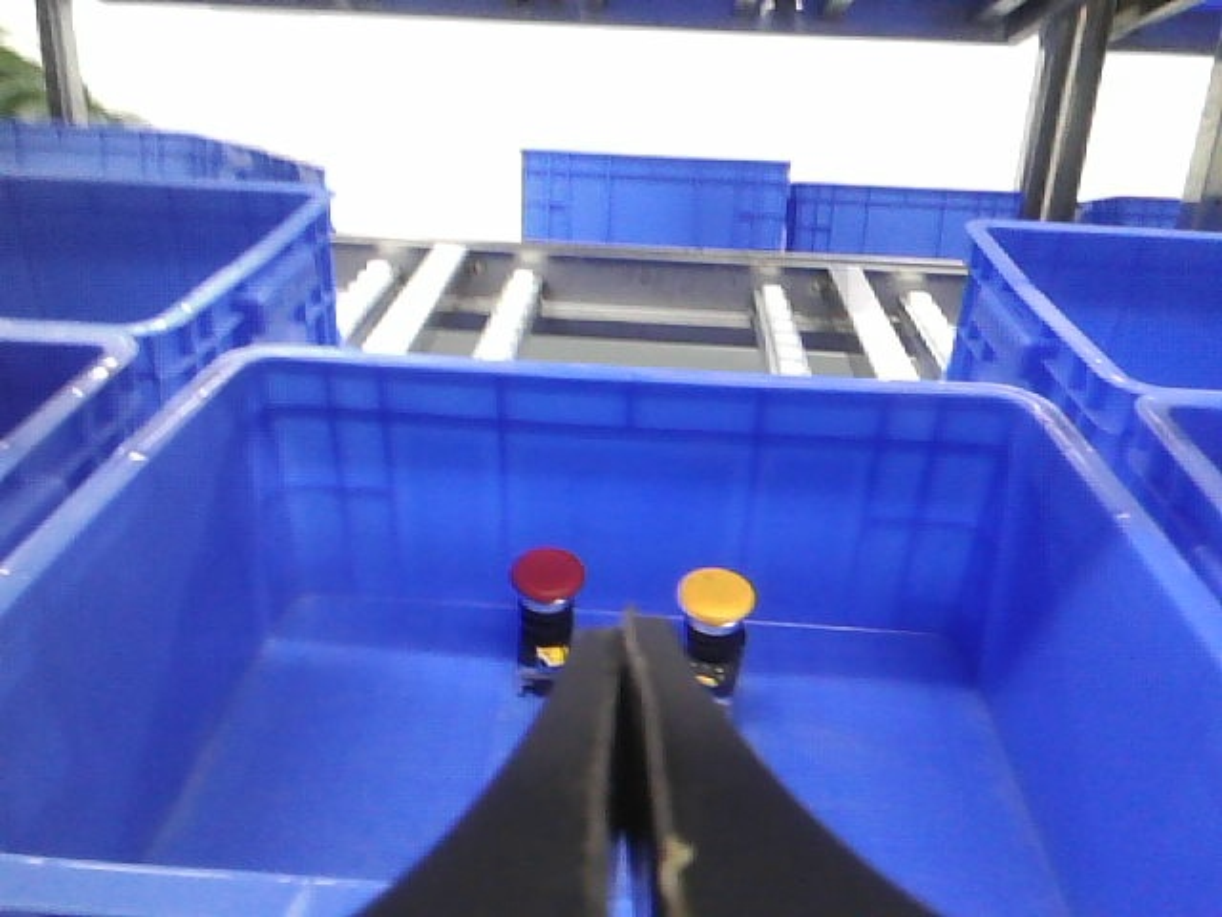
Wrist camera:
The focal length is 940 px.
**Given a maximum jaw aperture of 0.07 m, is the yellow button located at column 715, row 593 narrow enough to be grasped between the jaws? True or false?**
true

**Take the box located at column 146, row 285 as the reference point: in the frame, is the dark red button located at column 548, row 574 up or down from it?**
down

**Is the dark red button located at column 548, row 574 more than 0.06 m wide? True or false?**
false

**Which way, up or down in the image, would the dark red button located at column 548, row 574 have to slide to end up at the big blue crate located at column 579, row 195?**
up

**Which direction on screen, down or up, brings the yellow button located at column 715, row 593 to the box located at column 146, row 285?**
up

